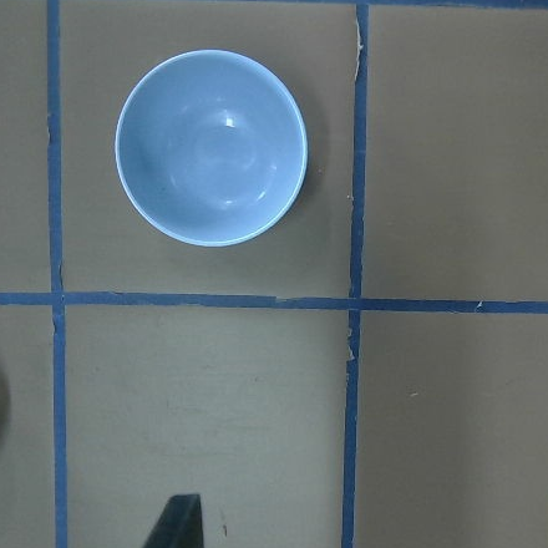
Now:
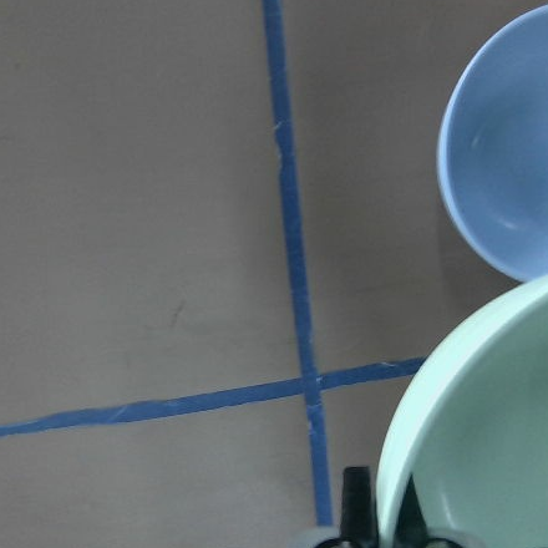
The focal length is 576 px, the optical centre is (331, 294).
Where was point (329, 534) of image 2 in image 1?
on the gripper
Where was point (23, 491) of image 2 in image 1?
out of view
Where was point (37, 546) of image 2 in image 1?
out of view
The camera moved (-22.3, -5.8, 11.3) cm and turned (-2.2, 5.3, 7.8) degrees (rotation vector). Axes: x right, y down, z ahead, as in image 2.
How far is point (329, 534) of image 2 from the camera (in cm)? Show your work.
In image 1: it moves with the camera, so can't triangulate
Depth by eye ≈ 12.7 cm
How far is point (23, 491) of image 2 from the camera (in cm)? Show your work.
In image 1: out of view, so can't triangulate
Depth by eye ≈ 32.2 cm
